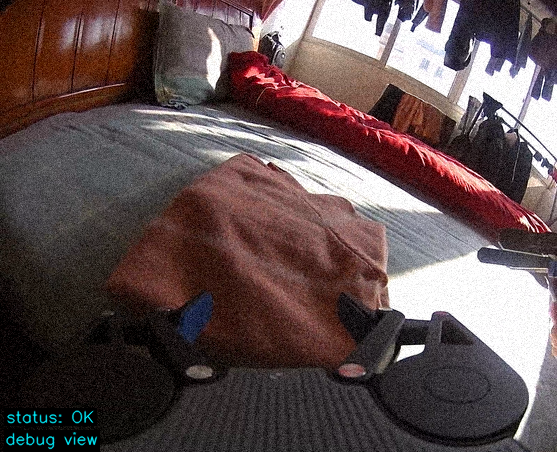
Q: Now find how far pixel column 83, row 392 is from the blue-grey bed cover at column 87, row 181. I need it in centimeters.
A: They're about 33.3 cm apart.
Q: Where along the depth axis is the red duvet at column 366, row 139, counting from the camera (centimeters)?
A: It's 79.2 cm away.
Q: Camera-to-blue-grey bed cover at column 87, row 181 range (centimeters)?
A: That's 27.8 cm.
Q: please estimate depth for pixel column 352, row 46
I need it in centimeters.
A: The depth is 193.1 cm.
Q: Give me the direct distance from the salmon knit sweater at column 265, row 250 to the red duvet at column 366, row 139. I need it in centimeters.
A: Close to 73.9 cm.
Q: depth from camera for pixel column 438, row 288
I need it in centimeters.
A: It's 34.9 cm away.
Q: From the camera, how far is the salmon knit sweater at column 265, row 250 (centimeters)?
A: The salmon knit sweater at column 265, row 250 sits about 21.0 cm away.
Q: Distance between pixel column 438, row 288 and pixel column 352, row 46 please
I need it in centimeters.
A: Around 252.2 cm, point to point.
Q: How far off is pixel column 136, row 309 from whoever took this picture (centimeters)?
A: Approximately 15.2 cm.
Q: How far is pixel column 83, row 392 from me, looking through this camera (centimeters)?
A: The camera is 4.2 cm from pixel column 83, row 392.
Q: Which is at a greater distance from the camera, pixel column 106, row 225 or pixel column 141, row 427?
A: Pixel column 106, row 225, it's more distant.
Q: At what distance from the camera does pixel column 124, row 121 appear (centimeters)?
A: 47.7 cm from the camera.
